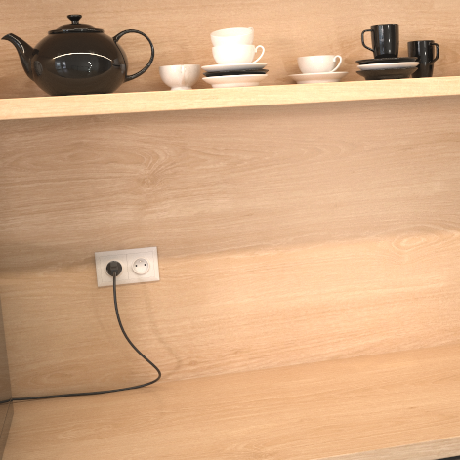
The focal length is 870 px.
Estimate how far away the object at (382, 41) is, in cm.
200.9
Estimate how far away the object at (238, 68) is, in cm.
190.9
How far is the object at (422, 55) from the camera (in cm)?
212.5
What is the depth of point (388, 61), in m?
2.004
